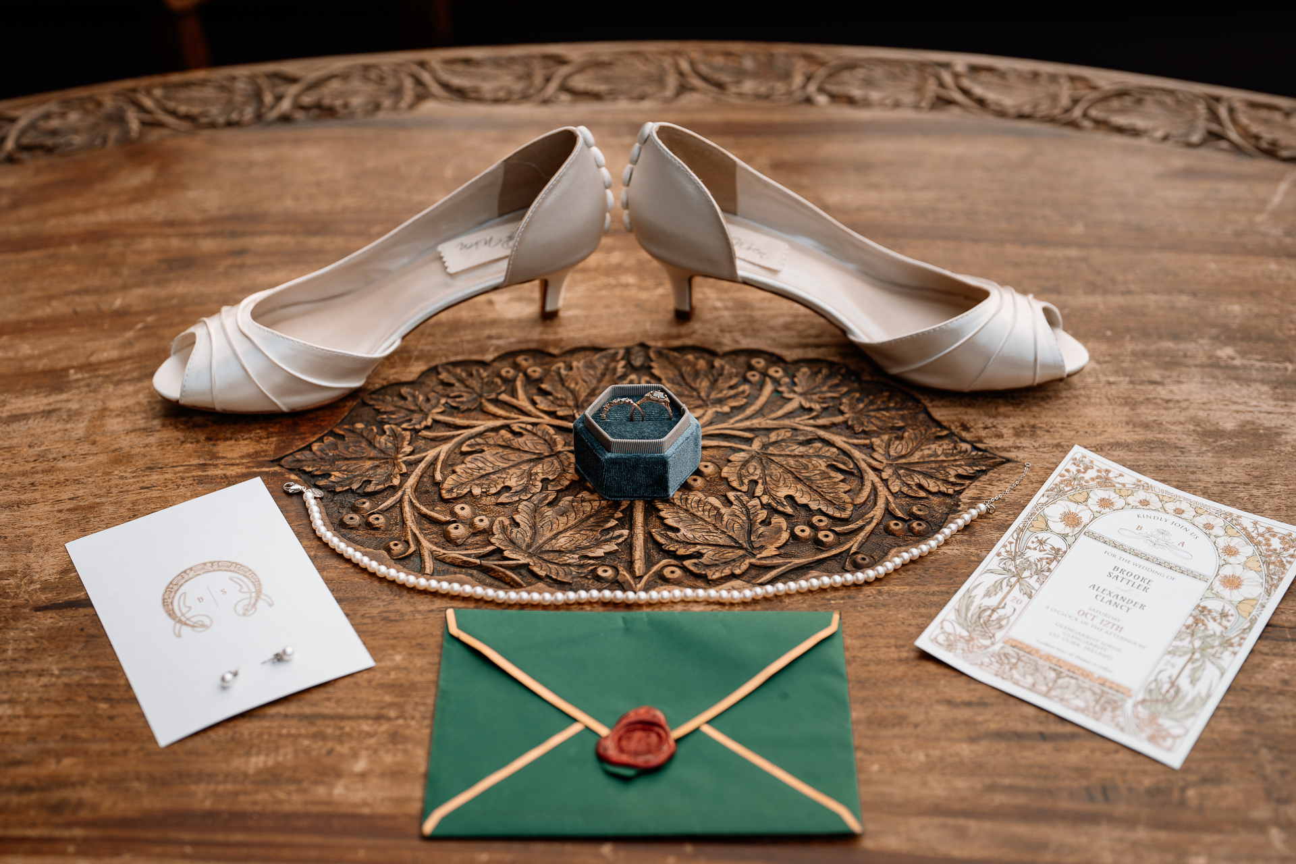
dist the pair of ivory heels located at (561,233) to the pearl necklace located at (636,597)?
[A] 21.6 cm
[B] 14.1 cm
A
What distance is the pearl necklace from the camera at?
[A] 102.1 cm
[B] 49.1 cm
B
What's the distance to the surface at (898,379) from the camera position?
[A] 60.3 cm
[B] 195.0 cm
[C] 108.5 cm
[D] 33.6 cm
A
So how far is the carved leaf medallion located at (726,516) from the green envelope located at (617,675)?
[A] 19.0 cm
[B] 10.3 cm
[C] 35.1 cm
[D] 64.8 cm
B
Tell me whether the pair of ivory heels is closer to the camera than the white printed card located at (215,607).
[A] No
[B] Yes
A
